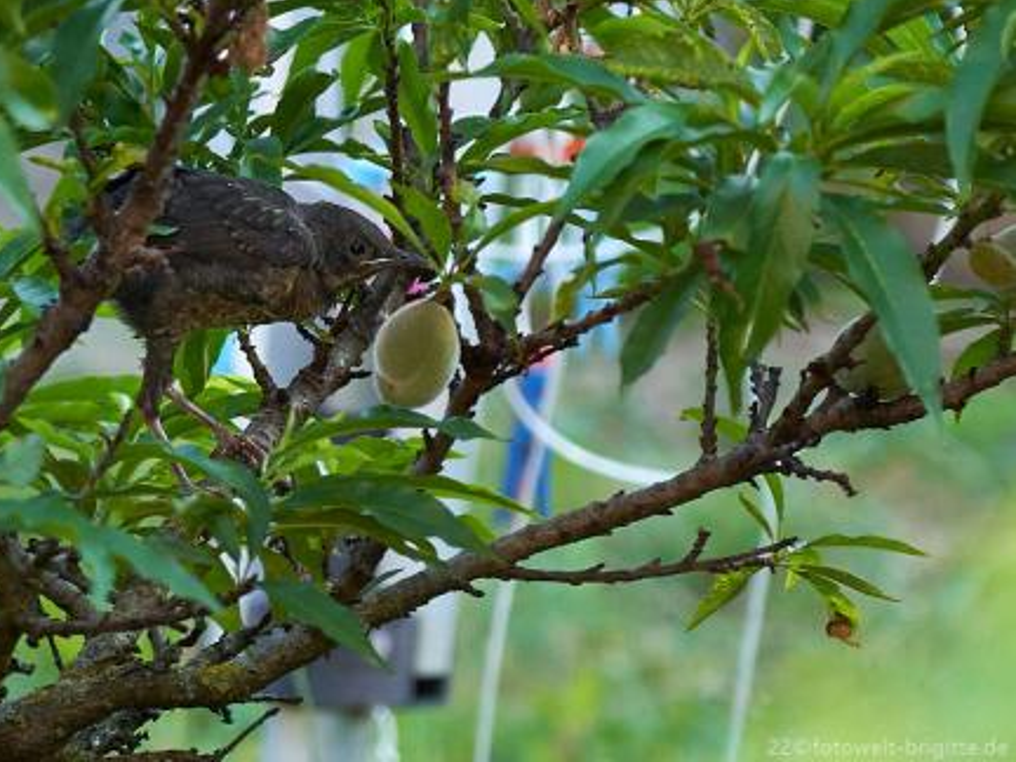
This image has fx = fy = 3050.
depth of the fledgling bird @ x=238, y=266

51.9in

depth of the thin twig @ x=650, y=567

47.3in

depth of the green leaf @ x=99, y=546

39.2in

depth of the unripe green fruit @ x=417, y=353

47.2in

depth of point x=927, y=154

42.1in

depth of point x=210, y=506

43.7in

